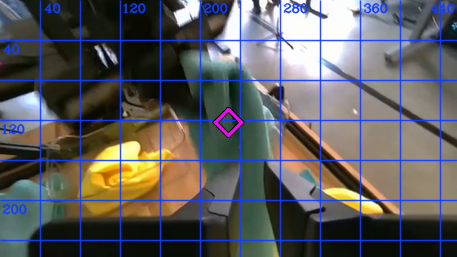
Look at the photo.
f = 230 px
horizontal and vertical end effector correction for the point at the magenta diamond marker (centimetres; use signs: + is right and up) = -1.3, 0.9
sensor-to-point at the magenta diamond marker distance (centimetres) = 14.3
